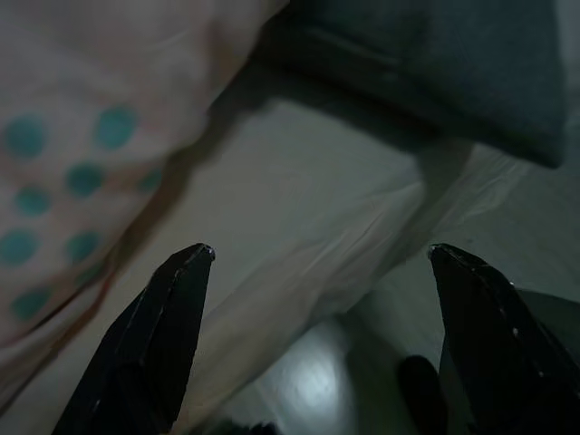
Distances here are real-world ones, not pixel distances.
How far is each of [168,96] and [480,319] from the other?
0.13 meters

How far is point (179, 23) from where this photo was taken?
137mm

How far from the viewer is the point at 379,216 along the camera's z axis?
0.29 m

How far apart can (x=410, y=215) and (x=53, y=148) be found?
27.1 cm

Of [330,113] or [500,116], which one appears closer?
[500,116]

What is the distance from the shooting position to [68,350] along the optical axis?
185 mm

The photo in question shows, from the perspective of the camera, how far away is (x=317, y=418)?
2.047 feet

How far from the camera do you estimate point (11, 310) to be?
0.14 metres

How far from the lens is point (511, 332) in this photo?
73 millimetres

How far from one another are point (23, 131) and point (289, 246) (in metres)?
0.15

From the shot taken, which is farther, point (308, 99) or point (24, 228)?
point (308, 99)

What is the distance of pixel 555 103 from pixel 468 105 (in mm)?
52

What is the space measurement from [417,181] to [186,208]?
7.20 inches

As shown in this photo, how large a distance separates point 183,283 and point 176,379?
21 millimetres

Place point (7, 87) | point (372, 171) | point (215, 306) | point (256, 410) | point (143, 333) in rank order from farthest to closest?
1. point (256, 410)
2. point (372, 171)
3. point (215, 306)
4. point (7, 87)
5. point (143, 333)

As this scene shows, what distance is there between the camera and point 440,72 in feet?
0.74

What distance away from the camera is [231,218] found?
234 mm

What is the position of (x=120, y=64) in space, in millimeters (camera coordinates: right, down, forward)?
(-65, -56, 135)

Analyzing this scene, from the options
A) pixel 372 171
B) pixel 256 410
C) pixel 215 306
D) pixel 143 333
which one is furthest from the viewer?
pixel 256 410

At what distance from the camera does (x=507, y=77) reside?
22.1cm

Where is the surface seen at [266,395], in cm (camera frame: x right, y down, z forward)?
(-5.3, 29.7, 62.7)

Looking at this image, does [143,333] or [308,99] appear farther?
[308,99]

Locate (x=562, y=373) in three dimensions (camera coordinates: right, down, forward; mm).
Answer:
(46, 27, 65)
